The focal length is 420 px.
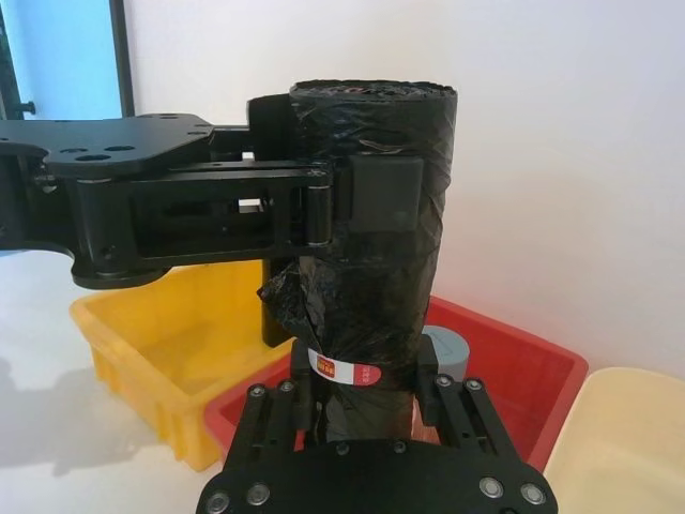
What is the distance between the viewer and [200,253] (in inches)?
3.77

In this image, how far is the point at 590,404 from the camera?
325 millimetres

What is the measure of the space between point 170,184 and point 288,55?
0.488m

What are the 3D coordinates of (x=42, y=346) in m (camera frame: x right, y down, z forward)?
(-0.291, 0.086, 0.400)

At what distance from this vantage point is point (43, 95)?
3.641 feet

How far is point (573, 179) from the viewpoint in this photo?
364 millimetres

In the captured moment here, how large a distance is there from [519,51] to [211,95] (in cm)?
44.7

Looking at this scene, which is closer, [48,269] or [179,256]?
[179,256]

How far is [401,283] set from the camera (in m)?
0.133

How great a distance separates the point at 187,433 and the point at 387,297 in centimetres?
20.8

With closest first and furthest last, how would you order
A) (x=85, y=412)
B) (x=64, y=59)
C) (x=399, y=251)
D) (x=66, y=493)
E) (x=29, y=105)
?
(x=399, y=251), (x=66, y=493), (x=85, y=412), (x=64, y=59), (x=29, y=105)

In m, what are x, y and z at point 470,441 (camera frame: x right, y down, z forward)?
(0.036, 0.053, 0.121)

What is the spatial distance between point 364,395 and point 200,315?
33.2 centimetres

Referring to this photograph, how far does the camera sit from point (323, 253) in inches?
4.81

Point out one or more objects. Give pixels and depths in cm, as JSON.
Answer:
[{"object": "label", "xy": [349, 371], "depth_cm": 14.5}]

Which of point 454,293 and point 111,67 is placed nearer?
point 454,293

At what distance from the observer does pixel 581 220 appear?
0.369 meters

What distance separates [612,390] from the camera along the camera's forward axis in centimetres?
32.9
